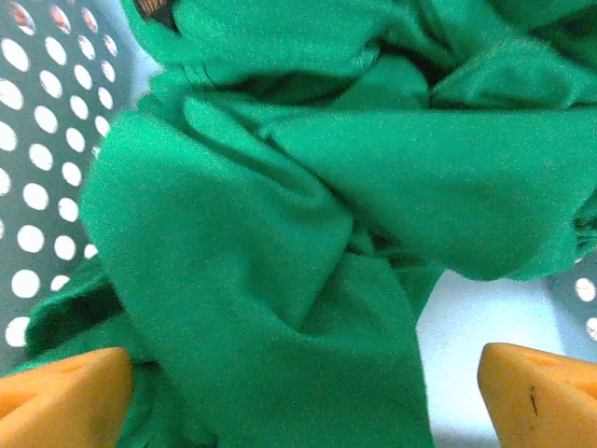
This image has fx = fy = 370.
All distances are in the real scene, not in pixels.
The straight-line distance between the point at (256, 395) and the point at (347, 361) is 21 mm.
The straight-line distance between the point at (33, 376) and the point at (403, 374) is 79 mm.
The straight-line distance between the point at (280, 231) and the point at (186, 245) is 23 mm.
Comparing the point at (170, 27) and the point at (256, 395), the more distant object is the point at (170, 27).
